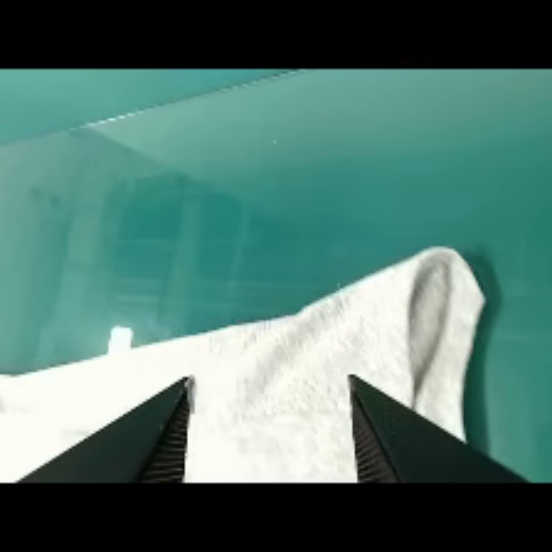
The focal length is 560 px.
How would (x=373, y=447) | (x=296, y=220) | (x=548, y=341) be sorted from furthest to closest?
1. (x=296, y=220)
2. (x=548, y=341)
3. (x=373, y=447)

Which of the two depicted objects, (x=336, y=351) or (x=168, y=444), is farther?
(x=336, y=351)

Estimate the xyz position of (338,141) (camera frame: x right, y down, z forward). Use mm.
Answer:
(69, -115, 393)

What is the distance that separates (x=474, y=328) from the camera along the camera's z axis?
309 millimetres

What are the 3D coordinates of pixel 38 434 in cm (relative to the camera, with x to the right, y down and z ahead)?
(-18.3, 11.7, 51.5)

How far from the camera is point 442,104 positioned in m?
0.354

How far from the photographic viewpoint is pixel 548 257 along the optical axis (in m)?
0.299

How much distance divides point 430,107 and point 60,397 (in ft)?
1.237

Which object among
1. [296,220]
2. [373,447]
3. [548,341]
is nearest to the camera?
[373,447]

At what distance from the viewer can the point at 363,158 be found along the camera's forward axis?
37.8 centimetres

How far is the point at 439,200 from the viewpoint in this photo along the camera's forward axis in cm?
34.1

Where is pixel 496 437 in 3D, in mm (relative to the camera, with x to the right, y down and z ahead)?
(135, 69, 298)

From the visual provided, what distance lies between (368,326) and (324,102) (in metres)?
0.176

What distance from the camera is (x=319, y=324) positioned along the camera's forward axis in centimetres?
35.6

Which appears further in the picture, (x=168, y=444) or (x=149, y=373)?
(x=149, y=373)

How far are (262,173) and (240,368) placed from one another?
0.152 meters

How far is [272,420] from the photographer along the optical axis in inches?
14.33

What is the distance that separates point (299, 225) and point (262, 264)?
0.129 ft

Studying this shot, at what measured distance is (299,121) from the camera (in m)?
0.420

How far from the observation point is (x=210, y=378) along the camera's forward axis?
398 mm

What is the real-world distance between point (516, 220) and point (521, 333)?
6.3 centimetres

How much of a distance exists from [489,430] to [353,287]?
0.111 m
